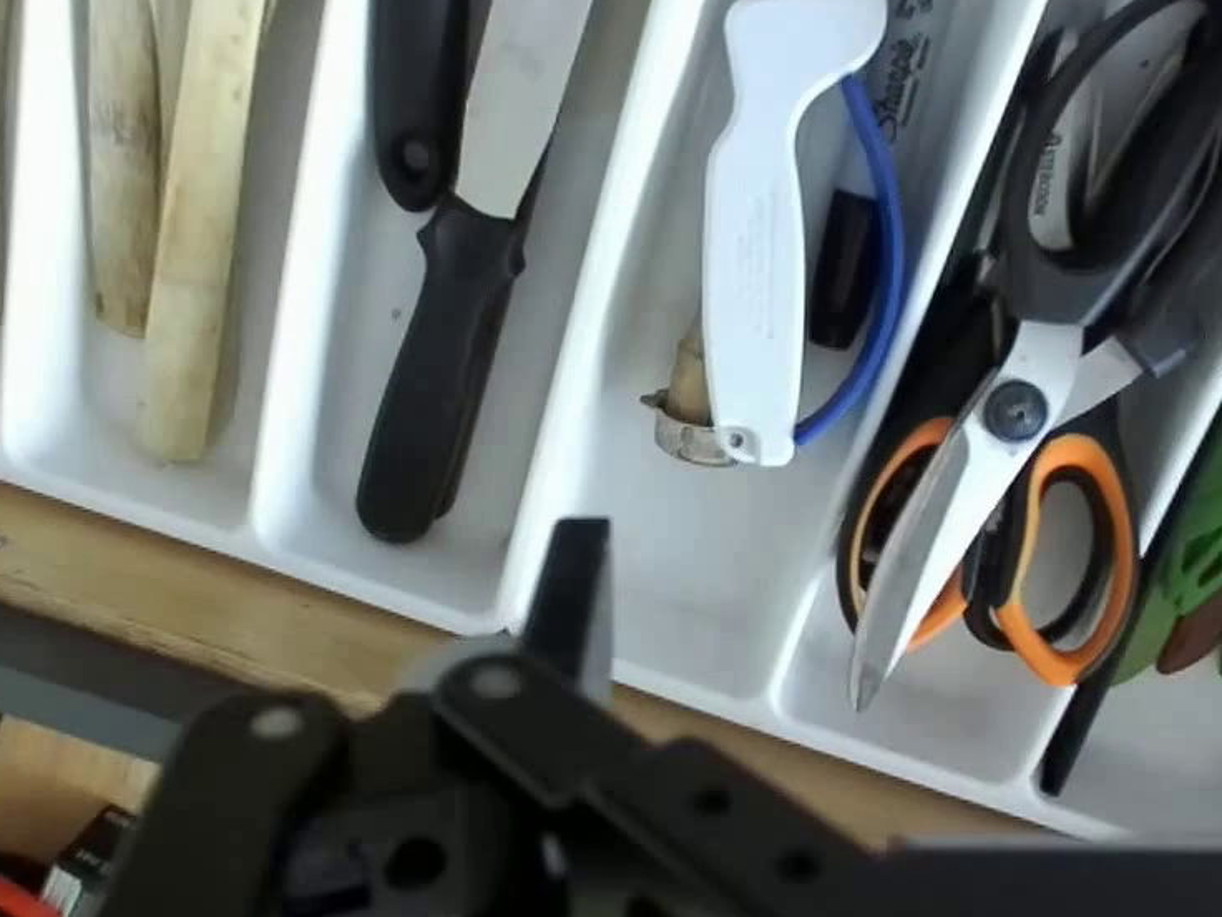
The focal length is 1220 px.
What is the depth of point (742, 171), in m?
0.35
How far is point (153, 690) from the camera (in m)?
0.38
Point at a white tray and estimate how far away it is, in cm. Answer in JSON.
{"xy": [1199, 769], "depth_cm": 44.4}
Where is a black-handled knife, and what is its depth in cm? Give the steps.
Position in the image: (432, 97)
Opposite edges: (372, 20), (469, 23)
Size in pixels = √((469 − 372)² + (23 − 20)²) = 97 px
Physical size ≈ 2.9 cm
Depth = focal length × physical size / size in pixels = 1220 × 2.9 / 97 = 36.5 cm
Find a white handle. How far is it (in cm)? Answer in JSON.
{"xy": [801, 35], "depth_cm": 35.1}
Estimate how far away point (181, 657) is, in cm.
39.7
